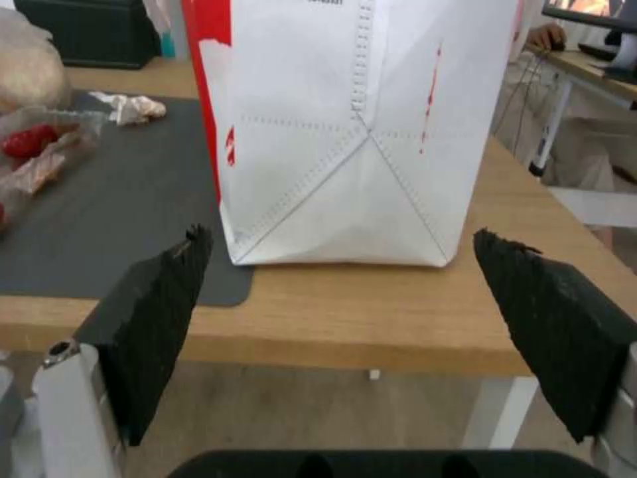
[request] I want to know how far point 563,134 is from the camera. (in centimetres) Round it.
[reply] Roughly 132cm.
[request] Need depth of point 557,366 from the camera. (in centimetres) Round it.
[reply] Around 9cm.
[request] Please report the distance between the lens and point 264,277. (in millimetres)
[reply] It's 284mm away.
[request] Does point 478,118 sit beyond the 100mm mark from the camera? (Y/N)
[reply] Y
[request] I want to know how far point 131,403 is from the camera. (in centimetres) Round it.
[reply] 8cm, roughly.
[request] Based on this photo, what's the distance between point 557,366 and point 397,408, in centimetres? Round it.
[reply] About 105cm apart.
